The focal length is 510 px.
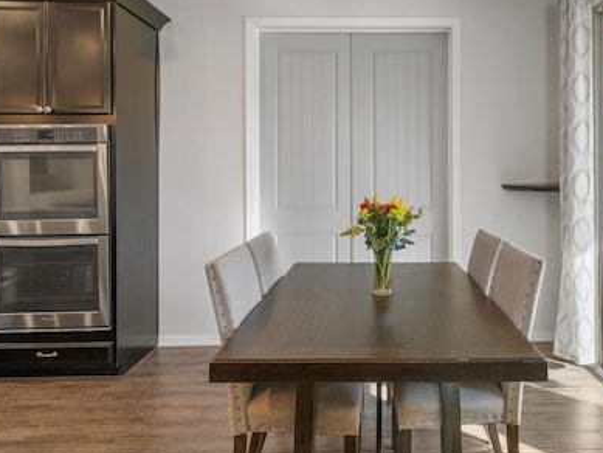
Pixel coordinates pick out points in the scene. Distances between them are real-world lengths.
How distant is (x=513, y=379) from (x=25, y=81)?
326 centimetres

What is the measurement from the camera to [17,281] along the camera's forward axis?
3.41m

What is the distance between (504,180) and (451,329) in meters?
2.37

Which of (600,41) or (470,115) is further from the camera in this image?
(470,115)

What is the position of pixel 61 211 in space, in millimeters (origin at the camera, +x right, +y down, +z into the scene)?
(-1437, -100, 3350)

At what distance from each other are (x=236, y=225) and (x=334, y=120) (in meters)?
1.07

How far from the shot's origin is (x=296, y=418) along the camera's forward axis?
1.54 metres

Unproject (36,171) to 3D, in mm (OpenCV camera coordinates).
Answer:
(-1579, -344, 3340)

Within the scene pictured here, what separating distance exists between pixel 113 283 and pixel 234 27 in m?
1.96

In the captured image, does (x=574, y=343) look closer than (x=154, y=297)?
Yes

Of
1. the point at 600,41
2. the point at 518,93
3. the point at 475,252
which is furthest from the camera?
the point at 518,93

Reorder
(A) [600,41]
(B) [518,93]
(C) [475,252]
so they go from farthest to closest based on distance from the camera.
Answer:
(B) [518,93] → (A) [600,41] → (C) [475,252]

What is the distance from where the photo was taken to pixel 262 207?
3.92 metres

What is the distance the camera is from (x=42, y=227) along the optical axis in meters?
3.35

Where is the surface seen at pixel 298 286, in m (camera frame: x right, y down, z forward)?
(0.00, 0.25, 2.23)

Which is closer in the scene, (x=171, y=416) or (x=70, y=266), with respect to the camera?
(x=171, y=416)

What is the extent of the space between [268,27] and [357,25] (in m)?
0.65

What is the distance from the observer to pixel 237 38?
375 centimetres

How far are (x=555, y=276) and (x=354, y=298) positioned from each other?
230cm

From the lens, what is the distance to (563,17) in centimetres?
308

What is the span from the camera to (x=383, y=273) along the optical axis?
1.98m

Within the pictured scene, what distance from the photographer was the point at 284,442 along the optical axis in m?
2.47

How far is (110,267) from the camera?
335 cm
